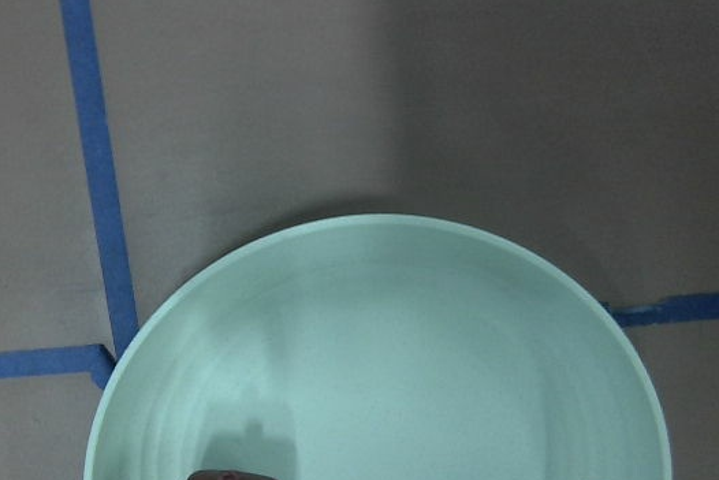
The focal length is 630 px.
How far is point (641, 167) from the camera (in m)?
0.223
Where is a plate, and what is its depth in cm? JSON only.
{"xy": [431, 387], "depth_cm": 23.0}
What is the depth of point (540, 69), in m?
0.217
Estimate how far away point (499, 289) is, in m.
0.214
